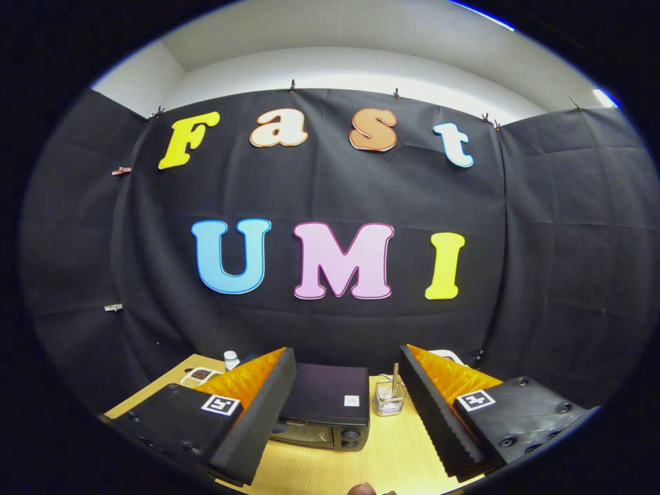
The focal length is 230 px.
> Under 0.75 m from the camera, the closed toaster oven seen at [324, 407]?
yes
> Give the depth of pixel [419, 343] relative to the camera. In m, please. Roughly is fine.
0.87 m
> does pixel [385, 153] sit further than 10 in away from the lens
yes
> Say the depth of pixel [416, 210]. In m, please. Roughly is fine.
0.89 m
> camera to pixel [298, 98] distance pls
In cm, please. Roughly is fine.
88 cm
